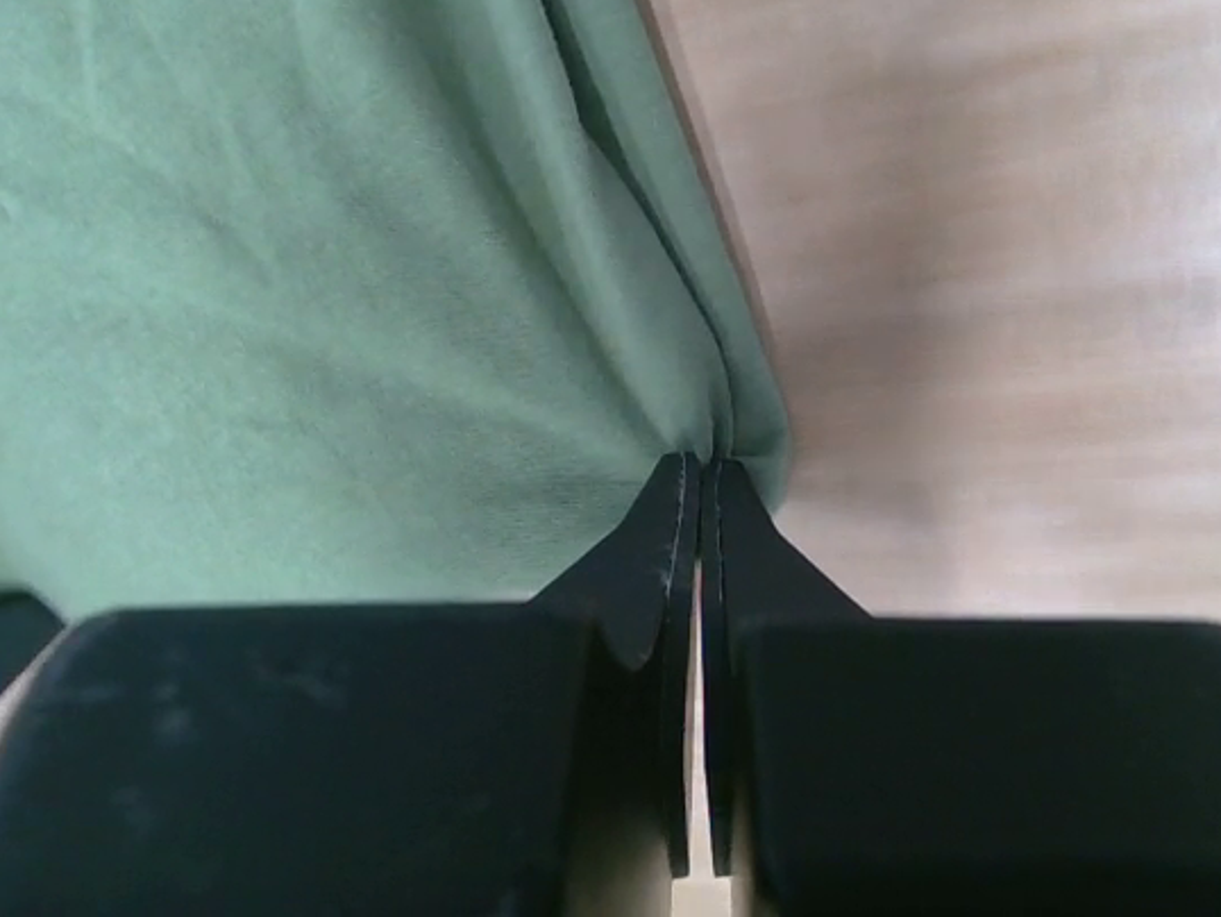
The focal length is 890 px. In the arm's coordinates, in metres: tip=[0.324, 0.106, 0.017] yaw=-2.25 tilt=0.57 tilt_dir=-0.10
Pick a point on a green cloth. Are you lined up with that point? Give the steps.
Green cloth: at (364, 287)
Spot straight below the gripper: (707, 470)
Gap right in the image ≈ -0.062 m
Gap up in the image ≈ 0.028 m
Image right, in the arm's axes = (cos(yaw), sin(yaw)) = (cos(-2.25), sin(-2.25)) = (-0.628, -0.778)
Image up, in the arm's axes = (-sin(yaw), cos(yaw)) = (0.778, -0.628)
Move = gap right × image right + gap up × image up = -0.062 × (-0.628, -0.778) + 0.028 × (0.778, -0.628) = (0.061, 0.031) m
Target = tip + move = (0.324, 0.106) + (0.061, 0.031) = (0.385, 0.137) m
Length of the move = √(0.061² + 0.031²) = 0.068 m
Lined up (within 0.02 m)? 0.068 ≥ 0.02, so no
